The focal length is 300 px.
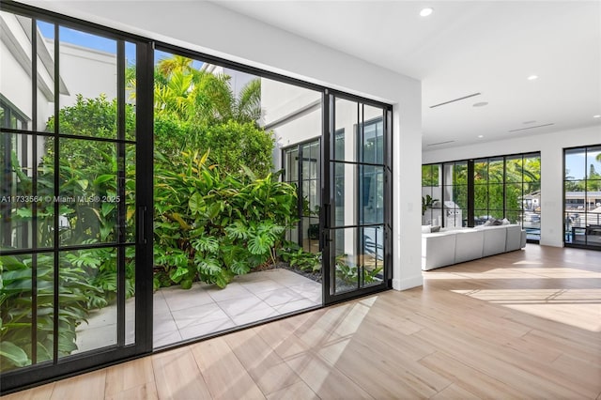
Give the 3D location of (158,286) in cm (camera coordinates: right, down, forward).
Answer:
(-188, 115, 398)

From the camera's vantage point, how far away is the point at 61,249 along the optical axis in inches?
79.5

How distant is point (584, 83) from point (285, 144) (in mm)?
5101

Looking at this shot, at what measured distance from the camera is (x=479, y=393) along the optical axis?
6.08 feet

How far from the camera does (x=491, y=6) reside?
2498 mm

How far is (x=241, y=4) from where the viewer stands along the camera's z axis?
246 cm

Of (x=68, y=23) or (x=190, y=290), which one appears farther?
(x=190, y=290)

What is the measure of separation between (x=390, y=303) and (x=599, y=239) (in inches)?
272

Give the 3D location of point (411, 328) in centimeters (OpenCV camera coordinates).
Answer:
(103, 119, 279)

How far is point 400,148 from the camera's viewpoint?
3.87m

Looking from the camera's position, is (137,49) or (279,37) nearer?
(137,49)

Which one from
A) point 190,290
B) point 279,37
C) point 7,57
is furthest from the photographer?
point 190,290

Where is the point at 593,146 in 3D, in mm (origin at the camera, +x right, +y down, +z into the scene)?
(6787, -1231, 6992)

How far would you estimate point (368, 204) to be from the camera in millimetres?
3740

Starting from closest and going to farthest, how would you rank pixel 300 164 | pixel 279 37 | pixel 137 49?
pixel 137 49
pixel 279 37
pixel 300 164

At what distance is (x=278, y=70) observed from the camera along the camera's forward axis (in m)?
2.89

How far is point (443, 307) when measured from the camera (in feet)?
10.9

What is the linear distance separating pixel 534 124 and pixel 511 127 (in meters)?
0.43

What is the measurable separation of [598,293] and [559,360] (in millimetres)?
2415

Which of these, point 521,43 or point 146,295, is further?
point 521,43

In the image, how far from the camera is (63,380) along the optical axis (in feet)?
6.52

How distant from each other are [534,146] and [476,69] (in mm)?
5676

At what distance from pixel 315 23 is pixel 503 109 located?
4.53 meters
